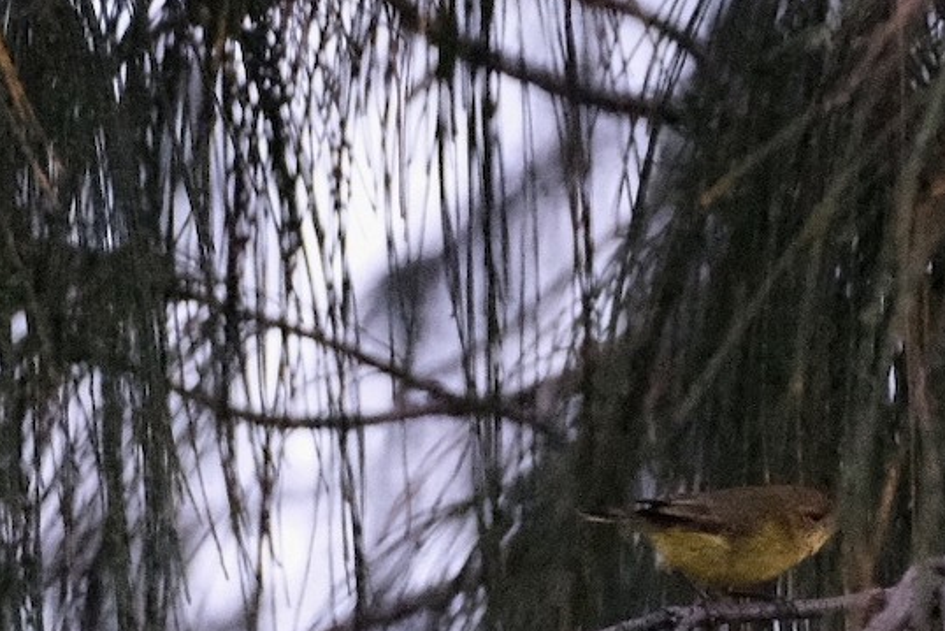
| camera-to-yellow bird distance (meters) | 1.8 |
